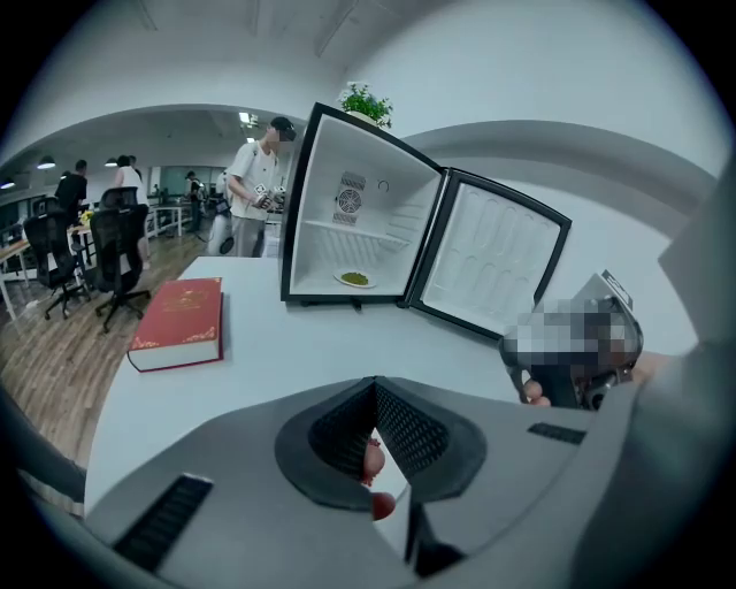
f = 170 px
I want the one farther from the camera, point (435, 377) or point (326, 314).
point (326, 314)
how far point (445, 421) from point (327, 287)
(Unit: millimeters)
468
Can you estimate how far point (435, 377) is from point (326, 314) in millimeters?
323
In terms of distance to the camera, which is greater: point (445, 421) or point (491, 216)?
point (491, 216)
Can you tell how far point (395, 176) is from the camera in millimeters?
575
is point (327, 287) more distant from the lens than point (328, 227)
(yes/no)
Yes.
